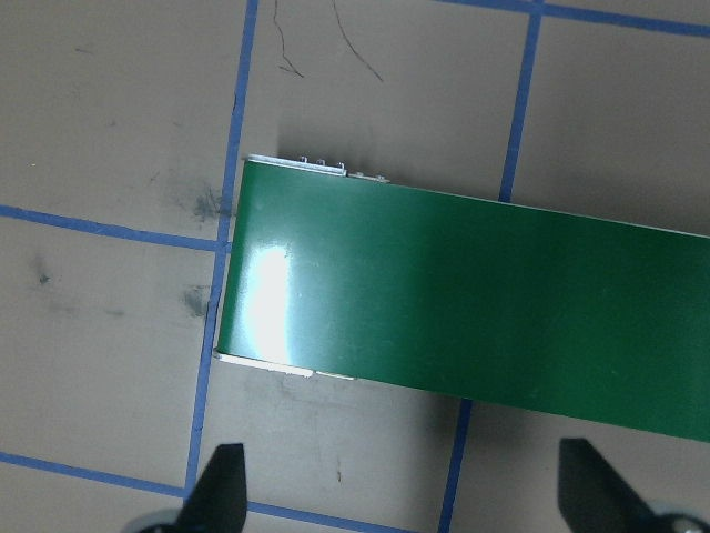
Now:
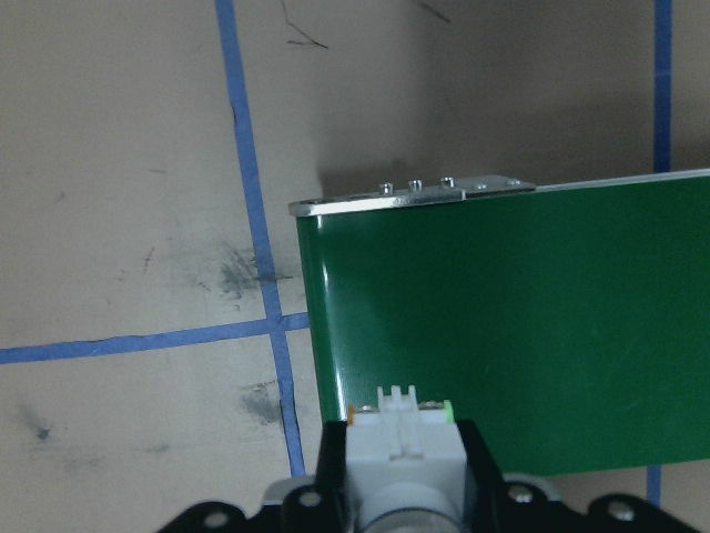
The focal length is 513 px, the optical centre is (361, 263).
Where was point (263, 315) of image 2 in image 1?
[215, 238]
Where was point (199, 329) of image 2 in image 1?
[170, 235]
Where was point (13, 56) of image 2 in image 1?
[114, 32]
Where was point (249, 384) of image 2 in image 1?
[191, 284]
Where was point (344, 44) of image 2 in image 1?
[314, 78]
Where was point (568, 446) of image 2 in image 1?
[376, 361]
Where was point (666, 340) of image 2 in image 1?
[454, 304]
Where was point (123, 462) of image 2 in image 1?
[89, 316]
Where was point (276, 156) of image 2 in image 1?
[253, 135]
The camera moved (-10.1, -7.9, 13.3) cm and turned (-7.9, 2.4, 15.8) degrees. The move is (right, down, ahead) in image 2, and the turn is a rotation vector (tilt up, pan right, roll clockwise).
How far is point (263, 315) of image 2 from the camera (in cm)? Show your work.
Same point in image 1: (215, 238)
Lens distortion: small
Without the rotation = (215, 238) rotated by (7.9, -2.4, -15.8) degrees = (179, 211)
Parallax in y = 211 - 315 = -104 px
Pixels from centre = 211 - 263 = -52 px
Depth = (focal length × move down - pixels from centre × move ahead) / parallax = (513 × (-7.9) - (-52) × 13.3) / (-104) = (-4052.7 - (-691.6)) / (-104) = -3361.1 / (-104) = 32.3 cm
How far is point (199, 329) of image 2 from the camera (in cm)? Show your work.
Same point in image 1: (170, 235)
Lens distortion: small
Without the rotation = (170, 235) rotated by (7.9, -2.4, -15.8) degrees = (133, 221)
Parallax in y = 221 - 329 = -108 px
Pixels from centre = 221 - 263 = -42 px
Depth = (focal length × move down - pixels from centre × move ahead) / parallax = (513 × (-7.9) - (-42) × 13.3) / (-108) = (-4052.7 - (-558.6)) / (-108) = -3494.1 / (-108) = 32.4 cm
